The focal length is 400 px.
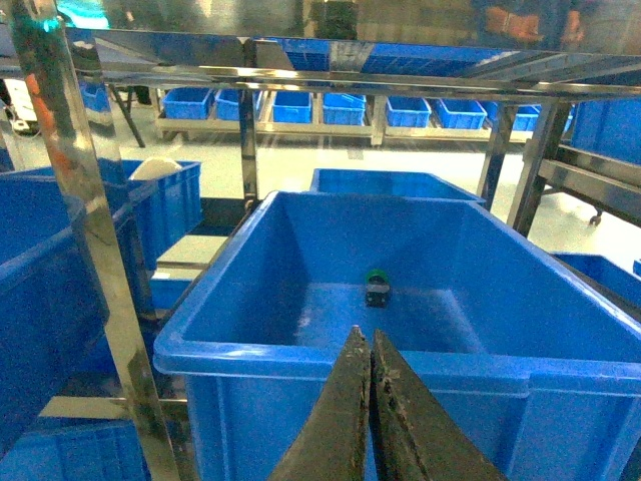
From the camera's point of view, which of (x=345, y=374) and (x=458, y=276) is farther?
(x=458, y=276)

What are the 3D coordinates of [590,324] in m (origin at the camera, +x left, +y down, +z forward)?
(-0.230, 0.066, 0.350)

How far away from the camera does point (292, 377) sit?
249 mm

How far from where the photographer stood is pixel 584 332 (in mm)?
356

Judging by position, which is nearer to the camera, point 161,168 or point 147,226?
point 147,226

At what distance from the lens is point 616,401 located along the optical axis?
0.263 metres

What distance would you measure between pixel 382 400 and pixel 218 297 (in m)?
0.293

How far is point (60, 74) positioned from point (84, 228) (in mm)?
126

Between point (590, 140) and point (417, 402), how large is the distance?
48.18 inches

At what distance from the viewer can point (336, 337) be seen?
0.600m

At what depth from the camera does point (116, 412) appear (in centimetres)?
46.8

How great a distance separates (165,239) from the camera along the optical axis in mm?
888

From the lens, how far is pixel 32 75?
282mm

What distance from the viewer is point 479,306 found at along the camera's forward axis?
2.003ft

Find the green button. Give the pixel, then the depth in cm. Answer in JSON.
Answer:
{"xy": [377, 283], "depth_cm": 69.4}

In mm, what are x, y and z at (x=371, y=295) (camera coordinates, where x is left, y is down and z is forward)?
(-70, 77, 669)

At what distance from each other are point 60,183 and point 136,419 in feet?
0.962

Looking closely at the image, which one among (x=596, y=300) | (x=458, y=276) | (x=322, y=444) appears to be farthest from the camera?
(x=458, y=276)
